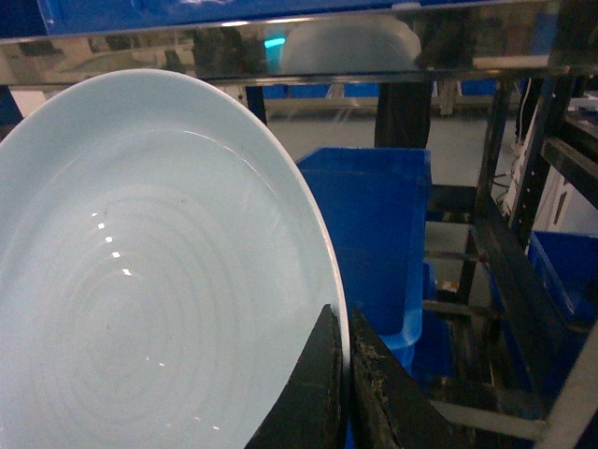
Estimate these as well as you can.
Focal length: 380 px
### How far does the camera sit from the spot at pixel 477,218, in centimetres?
Estimated at 94.8 cm.

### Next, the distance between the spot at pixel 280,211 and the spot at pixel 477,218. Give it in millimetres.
It's about 950 mm.

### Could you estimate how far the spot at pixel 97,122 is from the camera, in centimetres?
Its depth is about 13.6 cm.

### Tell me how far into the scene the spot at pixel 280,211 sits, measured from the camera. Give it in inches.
4.4 in, roughly.

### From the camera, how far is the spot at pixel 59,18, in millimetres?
352 mm.

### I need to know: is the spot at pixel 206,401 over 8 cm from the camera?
yes

